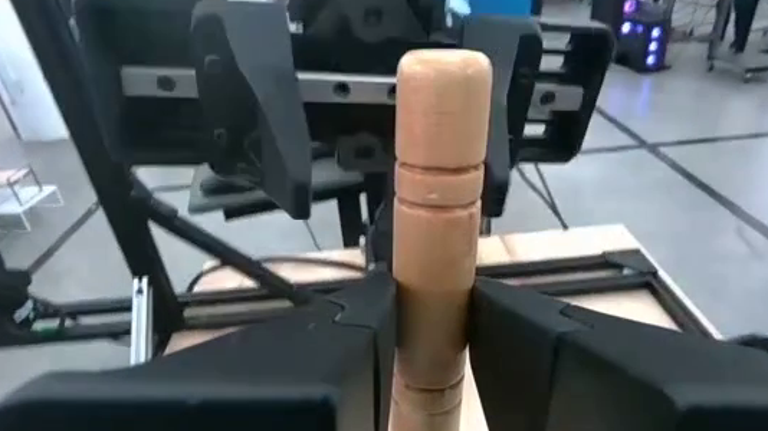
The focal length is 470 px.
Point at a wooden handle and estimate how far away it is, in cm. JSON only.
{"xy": [442, 75], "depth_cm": 7.9}
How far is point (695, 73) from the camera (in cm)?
446.1
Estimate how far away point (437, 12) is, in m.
0.169
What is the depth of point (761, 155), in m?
2.998
